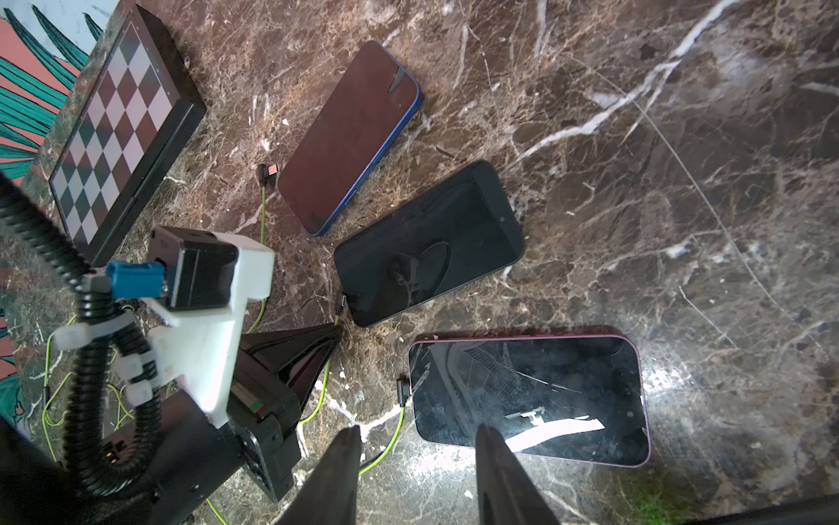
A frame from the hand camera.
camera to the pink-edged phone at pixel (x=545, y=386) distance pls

~18.9 centimetres

